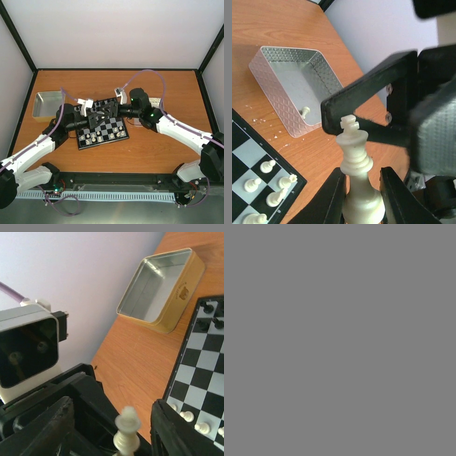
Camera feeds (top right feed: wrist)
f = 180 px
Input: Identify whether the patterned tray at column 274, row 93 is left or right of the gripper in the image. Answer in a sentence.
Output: With respect to the fingers, the patterned tray at column 274, row 93 is located on the left.
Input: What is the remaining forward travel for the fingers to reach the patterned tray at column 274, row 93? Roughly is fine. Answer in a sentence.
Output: The axial distance from the jaws to the patterned tray at column 274, row 93 is 23 centimeters.
